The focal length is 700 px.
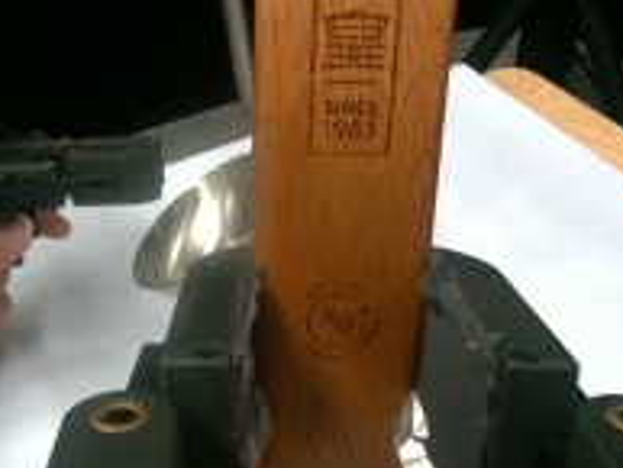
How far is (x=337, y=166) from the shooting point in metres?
0.093

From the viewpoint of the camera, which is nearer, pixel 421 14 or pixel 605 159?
pixel 421 14

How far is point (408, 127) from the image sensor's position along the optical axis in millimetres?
92

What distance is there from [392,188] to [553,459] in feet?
0.127

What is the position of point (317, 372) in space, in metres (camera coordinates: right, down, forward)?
(0.001, 0.020, 0.098)

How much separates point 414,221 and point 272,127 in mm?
23

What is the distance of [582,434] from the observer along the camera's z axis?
7.0 cm

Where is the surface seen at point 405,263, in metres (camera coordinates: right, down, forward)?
(0.013, 0.004, 0.096)

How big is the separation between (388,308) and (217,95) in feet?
4.583

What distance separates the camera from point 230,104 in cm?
148.0

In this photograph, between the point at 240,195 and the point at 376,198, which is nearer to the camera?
the point at 376,198

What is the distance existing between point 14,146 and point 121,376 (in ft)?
0.428

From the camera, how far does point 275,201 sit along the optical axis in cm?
9.4

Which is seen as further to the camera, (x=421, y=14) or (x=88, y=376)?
(x=88, y=376)

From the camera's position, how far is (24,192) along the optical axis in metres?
0.291

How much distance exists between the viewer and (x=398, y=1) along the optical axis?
0.089 meters

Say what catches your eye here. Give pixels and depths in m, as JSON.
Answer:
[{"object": "wooden spatula", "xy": [359, 211], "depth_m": 0.094}]

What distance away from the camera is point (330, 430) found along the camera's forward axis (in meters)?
0.100
